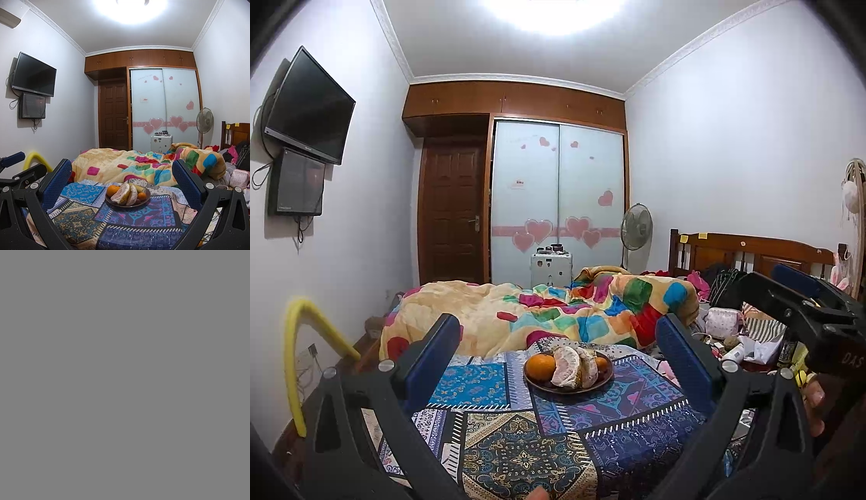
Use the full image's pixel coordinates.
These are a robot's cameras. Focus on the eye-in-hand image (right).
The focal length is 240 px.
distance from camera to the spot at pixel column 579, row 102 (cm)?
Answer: 231.1 cm.
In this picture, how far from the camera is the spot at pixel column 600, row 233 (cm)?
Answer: 251.7 cm.
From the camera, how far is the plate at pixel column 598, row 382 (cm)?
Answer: 41.9 cm.
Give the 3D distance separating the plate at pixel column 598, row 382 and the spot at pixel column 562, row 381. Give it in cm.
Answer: 8.8 cm.
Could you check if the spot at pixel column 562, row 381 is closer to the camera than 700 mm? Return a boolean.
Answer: True
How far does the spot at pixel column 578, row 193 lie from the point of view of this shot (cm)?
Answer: 243.0 cm.
